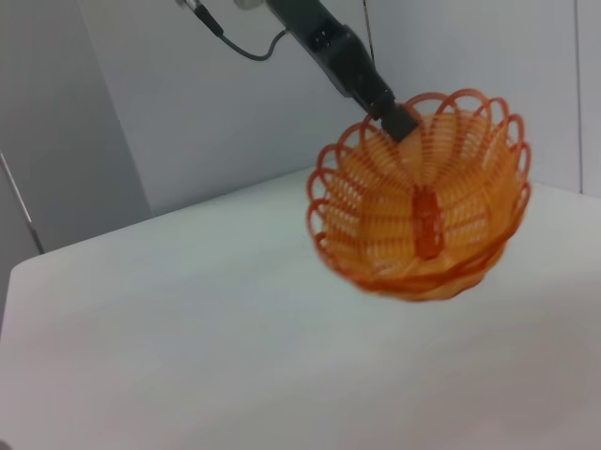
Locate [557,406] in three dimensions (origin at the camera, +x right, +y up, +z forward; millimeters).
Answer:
(144, -104, 330)

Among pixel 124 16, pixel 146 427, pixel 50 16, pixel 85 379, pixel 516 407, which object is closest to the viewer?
pixel 516 407

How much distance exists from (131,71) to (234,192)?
0.738 feet

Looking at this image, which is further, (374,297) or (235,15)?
(235,15)

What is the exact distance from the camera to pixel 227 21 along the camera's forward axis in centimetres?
80.2

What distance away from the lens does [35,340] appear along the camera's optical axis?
0.555 m

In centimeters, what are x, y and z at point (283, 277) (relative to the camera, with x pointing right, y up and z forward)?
(-2.3, -5.0, 56.2)

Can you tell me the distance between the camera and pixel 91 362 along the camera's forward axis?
492 mm

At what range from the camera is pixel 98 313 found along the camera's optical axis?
1.899 ft

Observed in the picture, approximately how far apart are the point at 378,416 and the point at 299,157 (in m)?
0.597

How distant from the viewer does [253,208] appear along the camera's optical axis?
0.784 m

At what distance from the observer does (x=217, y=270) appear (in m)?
0.615

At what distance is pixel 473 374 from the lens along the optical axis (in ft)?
1.215

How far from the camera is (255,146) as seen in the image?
34.45 inches

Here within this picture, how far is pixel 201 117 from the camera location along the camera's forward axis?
83.6 centimetres

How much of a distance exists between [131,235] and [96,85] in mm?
455

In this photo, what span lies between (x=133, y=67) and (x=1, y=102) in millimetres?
435

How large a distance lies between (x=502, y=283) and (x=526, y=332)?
0.235 feet

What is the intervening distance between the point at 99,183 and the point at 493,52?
32.85 inches

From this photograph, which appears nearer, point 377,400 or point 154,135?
point 377,400

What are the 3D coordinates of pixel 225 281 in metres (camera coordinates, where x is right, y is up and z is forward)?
(-0.083, -0.057, 0.582)

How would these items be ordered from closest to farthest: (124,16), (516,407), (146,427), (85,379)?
1. (516,407)
2. (146,427)
3. (85,379)
4. (124,16)

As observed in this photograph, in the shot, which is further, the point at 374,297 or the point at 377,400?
the point at 374,297
